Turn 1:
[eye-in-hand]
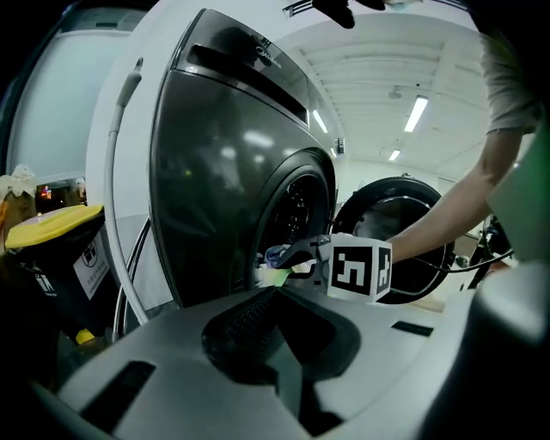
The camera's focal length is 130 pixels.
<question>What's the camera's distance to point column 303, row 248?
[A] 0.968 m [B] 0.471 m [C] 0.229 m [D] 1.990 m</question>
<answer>C</answer>
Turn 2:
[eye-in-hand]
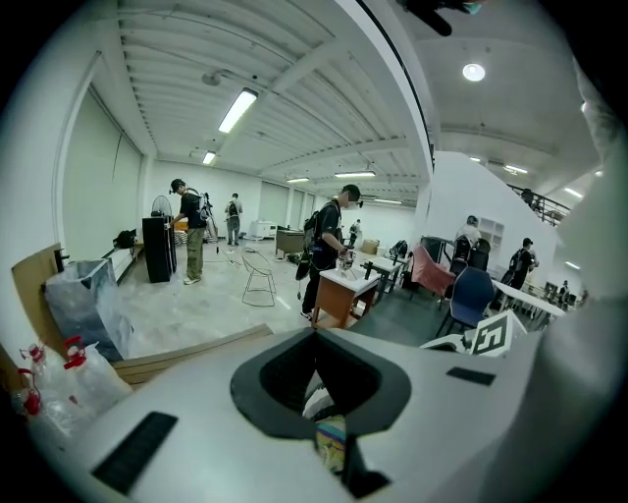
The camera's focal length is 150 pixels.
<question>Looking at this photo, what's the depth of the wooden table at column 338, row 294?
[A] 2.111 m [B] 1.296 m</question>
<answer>B</answer>
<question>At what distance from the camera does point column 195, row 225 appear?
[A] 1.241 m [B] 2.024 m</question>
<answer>B</answer>
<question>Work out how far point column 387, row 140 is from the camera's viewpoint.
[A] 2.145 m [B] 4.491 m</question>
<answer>A</answer>
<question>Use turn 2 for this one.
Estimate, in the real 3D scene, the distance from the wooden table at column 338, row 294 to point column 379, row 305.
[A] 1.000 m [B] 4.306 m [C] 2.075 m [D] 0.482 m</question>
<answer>A</answer>
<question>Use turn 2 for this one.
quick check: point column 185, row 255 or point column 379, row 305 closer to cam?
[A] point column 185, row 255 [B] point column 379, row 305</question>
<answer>B</answer>
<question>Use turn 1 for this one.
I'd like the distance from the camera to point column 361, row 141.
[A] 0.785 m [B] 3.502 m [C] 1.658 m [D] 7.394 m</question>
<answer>B</answer>
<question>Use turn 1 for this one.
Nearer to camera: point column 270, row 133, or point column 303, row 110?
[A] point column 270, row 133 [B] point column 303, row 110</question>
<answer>A</answer>
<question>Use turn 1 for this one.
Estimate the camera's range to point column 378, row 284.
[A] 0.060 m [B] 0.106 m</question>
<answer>B</answer>
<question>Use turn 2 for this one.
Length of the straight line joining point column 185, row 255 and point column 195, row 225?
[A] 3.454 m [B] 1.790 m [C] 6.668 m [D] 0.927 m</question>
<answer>B</answer>
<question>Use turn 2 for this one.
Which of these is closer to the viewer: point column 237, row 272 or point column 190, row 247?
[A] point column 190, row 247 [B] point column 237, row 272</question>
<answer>A</answer>
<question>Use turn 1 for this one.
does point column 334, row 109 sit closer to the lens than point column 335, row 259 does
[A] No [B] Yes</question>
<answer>A</answer>
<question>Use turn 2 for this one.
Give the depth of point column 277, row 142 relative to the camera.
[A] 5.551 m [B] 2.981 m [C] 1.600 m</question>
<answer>B</answer>
